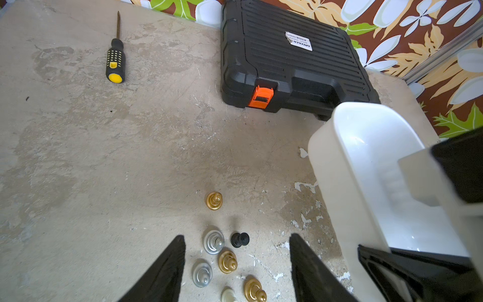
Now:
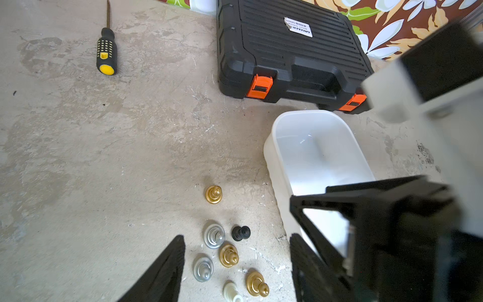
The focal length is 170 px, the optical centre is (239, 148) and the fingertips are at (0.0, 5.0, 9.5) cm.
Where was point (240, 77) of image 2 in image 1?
[242, 87]
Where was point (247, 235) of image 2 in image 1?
[245, 242]
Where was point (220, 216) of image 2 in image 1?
[220, 222]
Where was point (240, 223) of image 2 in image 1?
[240, 230]
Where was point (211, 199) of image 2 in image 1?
[211, 205]
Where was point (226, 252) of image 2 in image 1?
[225, 258]
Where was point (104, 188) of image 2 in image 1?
[108, 192]
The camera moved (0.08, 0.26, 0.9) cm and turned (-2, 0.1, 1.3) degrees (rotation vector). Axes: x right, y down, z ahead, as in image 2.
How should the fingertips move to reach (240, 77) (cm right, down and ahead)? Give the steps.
Same point in image 1: (242, 87)
Lens distortion: small
Corrected for the turn = (242, 87) rotated by (2, -0.1, -1.3) degrees = (240, 80)
Parallax in y = 80 - 77 = 3 px, too small to triangulate
Estimated depth ≈ 28.7 cm
Right of the camera ≈ 0.1 cm
Down from the camera ≈ -11.3 cm
Offset = (right, down, depth) - fingertips = (0.1, -11.3, 28.7) - (0.0, 5.0, 9.5) = (0.1, -16.3, 19.2) cm
Between the fingers? no
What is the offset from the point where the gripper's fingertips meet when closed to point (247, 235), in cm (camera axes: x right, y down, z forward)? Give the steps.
Same point in image 1: (245, 242)
Lens distortion: small
Corrected for the turn = (245, 242) rotated by (2, -0.1, -1.3) degrees = (247, 234)
Parallax in y = 234 - 235 = -1 px, too small to triangulate
Estimated depth ≈ 23.3 cm
Right of the camera ≈ 1.0 cm
Down from the camera ≈ 11.3 cm
Offset = (right, down, depth) - fingertips = (1.0, 11.3, 23.3) - (0.0, 5.0, 9.5) = (1.0, 6.3, 13.8) cm
Between the fingers? no
